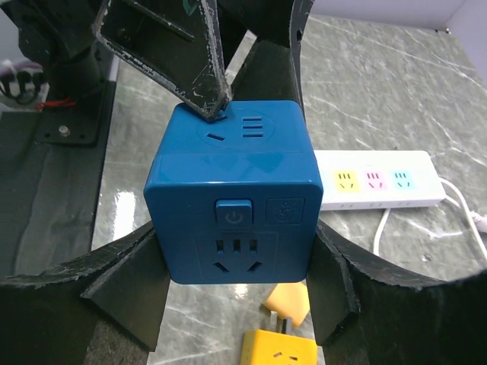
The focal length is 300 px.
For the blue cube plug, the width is 5.7 cm.
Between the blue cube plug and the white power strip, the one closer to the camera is the blue cube plug.
